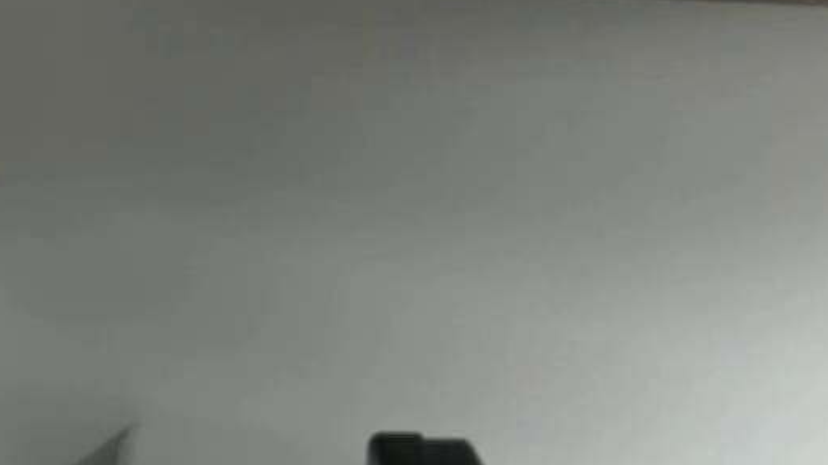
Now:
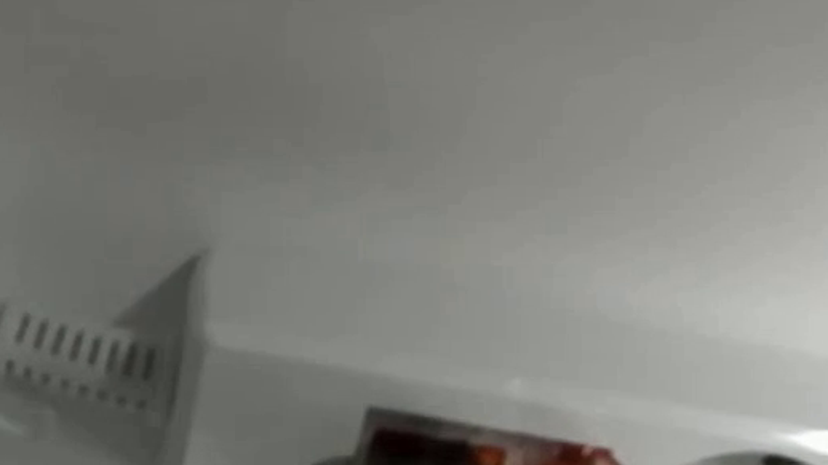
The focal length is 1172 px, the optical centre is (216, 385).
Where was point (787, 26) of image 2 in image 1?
[614, 255]
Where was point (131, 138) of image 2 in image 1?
[73, 325]
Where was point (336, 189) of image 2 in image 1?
[247, 374]
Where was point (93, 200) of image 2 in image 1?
[37, 376]
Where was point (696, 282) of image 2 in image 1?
out of view
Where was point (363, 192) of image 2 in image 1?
[270, 378]
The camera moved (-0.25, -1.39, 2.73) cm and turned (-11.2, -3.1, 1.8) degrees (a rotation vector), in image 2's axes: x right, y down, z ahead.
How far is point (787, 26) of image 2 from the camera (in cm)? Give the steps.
In image 1: (614, 255)
Lens distortion: small
With the camera's turn undone = (614, 255) rotated by (11.2, 3.1, -1.8) degrees = (697, -5)
Parallax in x = 697 - 787 = -90 px
Pixels from centre = 697 - 216 = 481 px
Depth = (focal length * move right - pixels from centre * move ahead) / parallax = (1172 * (-0.25) - 481 * 2.73) / (-90) = (-293 - 1313.13) / (-90) = -1606.13 / (-90) = 17.8 cm
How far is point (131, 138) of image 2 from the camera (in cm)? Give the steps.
In image 1: (73, 325)
Lens distortion: small
With the camera's turn undone = (73, 325) rotated by (11.2, 3.1, -1.8) degrees = (128, 95)
Parallax in y = 95 - 138 = -43 px
Pixels from centre = 95 - 385 = -290 px
Depth = (focal length * move down - pixels from centre * move ahead) / parallax = (1172 * (-1.39) - (-290) * 2.73) / (-43) = (-1629.08 - (-791.7)) / (-43) = -837.38 / (-43) = 19.5 cm
